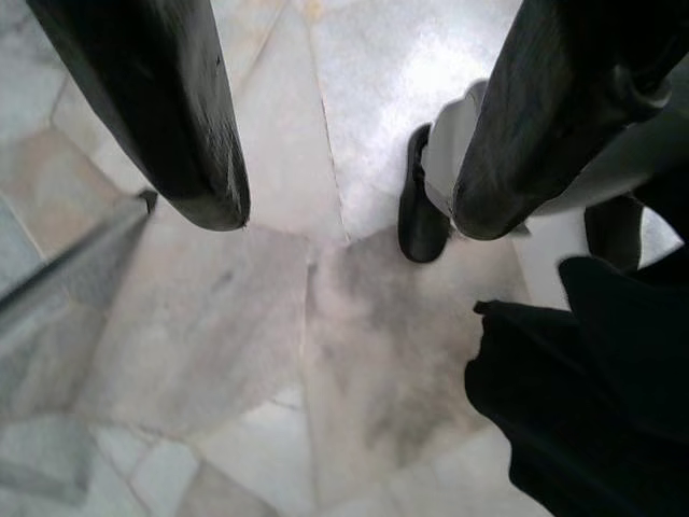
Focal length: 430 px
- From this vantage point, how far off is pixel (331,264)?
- About 607 millimetres.
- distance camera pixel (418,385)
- About 620 millimetres.
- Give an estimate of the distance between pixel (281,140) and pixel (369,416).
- About 415 millimetres.
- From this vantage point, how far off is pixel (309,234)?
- About 605 millimetres.
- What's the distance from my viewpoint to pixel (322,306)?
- About 612 millimetres.
